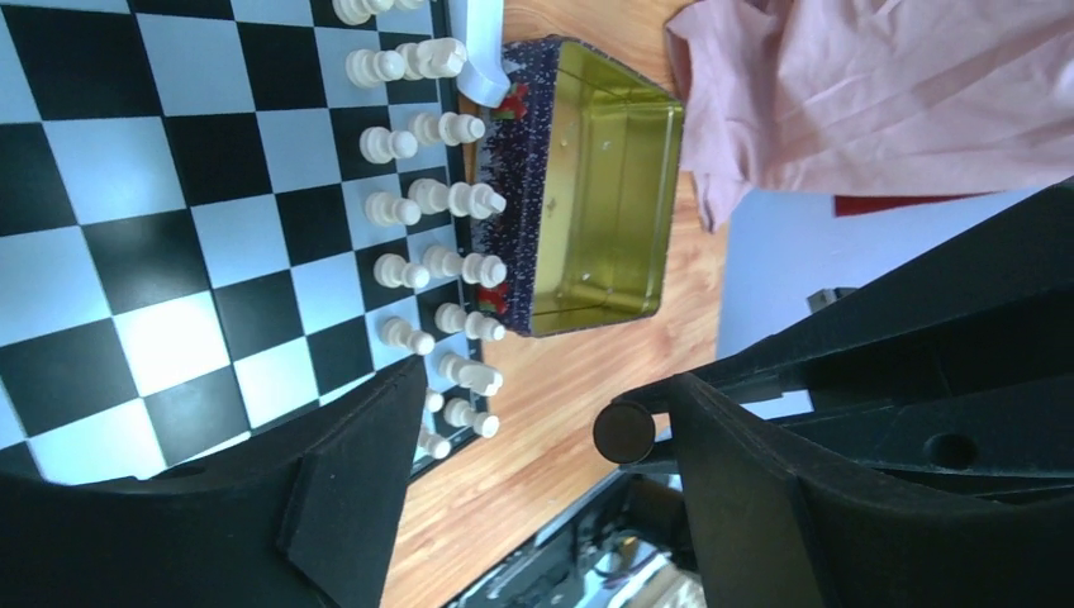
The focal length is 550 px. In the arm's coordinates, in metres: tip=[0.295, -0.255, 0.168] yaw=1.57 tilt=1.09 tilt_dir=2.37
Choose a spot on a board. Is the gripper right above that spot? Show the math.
Board: at (195, 304)
Going straight down, the gripper lands at: (284, 310)
Error right in the image ~ -0.034 m
Error up in the image ~ 0.007 m
Image right, in the arm's axes = (cos(yaw), sin(yaw)) = (cos(1.57), sin(1.57)) = (0.001, 1.000)
Image up, in the arm's axes = (-sin(yaw), cos(yaw)) = (-1.000, 0.001)
Move = error right * image right + error up * image up = -0.034 * (0.001, 1.000) + 0.007 * (-1.000, 0.001) = (-0.007, -0.034) m
New position = tip + move = (0.295, -0.255) + (-0.007, -0.034) = (0.288, -0.289) m
Length of the move = sqrt((-0.007)**2 + (-0.034)**2) = 0.035 m
Lined up (within 0.02 m)? 0.035 >= 0.02, so no
